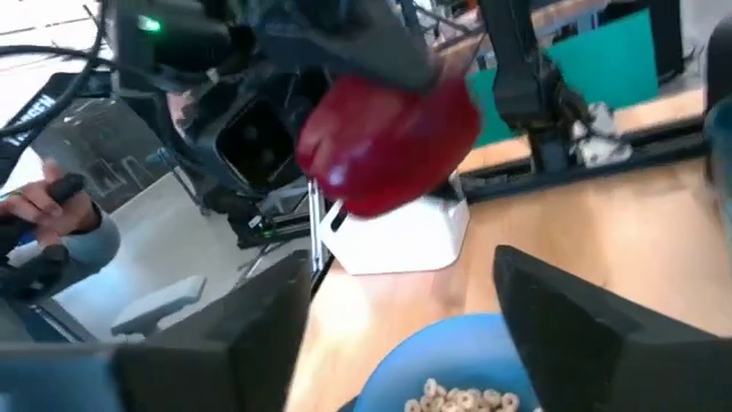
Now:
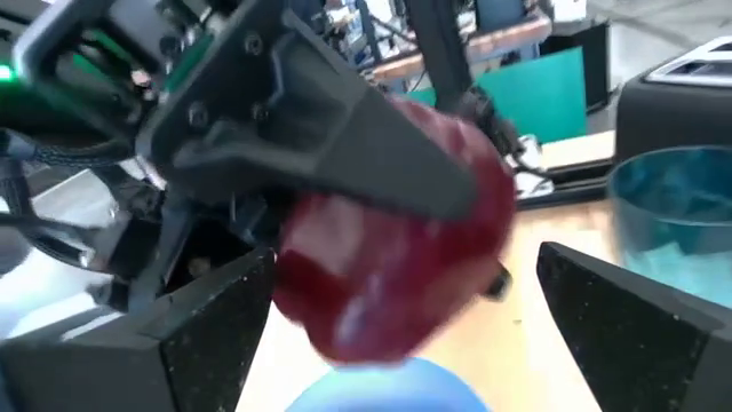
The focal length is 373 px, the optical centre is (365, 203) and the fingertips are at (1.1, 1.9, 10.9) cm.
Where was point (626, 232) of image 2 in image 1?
[723, 181]
